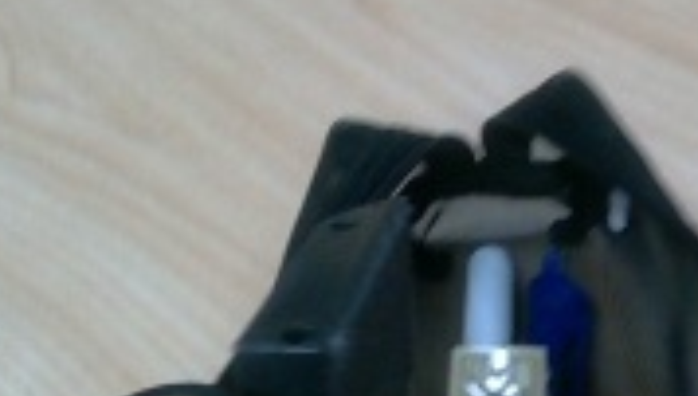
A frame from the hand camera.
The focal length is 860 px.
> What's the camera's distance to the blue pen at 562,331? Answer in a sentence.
It's about 21.2 cm away.
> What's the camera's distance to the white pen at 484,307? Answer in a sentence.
It's about 22.0 cm away.
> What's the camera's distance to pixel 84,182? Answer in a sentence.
It's about 30.2 cm away.
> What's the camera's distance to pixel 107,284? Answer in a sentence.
It's about 27.3 cm away.
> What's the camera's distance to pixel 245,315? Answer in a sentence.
It's about 25.3 cm away.
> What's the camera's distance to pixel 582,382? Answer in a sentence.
It's about 20.8 cm away.
